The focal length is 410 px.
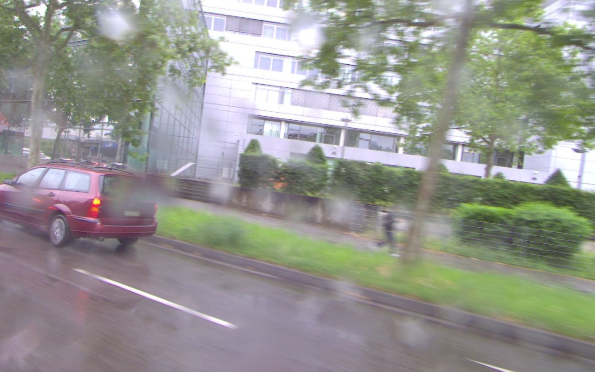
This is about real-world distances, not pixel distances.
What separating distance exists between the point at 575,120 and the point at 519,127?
84.7 feet

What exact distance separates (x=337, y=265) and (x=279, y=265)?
1165 mm

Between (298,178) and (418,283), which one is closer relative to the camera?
(418,283)

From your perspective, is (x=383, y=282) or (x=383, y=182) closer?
(x=383, y=282)

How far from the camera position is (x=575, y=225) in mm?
14664

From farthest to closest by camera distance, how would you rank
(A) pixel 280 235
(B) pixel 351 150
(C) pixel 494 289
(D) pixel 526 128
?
(B) pixel 351 150 > (D) pixel 526 128 > (A) pixel 280 235 > (C) pixel 494 289

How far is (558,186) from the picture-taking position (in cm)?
2532

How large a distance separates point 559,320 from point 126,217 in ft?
22.7

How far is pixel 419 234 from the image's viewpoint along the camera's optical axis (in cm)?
877

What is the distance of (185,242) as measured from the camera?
361 inches

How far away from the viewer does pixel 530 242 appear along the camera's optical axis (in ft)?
50.1

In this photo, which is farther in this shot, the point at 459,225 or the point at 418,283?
the point at 459,225

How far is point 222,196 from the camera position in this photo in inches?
899

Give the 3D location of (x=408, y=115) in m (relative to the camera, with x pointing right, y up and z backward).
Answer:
(2.90, 1.79, -11.24)

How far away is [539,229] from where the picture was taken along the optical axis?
15.0 metres

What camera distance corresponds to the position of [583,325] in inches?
250

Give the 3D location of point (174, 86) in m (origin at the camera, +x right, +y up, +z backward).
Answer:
(-5.50, 4.24, -18.14)

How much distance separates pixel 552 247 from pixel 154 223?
1355 centimetres

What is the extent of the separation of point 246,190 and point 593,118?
15.1 m

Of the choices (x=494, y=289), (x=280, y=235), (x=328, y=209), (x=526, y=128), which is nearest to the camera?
(x=494, y=289)

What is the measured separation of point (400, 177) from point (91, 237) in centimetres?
1536

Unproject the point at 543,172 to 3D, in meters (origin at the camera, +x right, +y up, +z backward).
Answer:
(27.02, 1.35, -47.84)

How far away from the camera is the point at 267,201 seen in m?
20.8
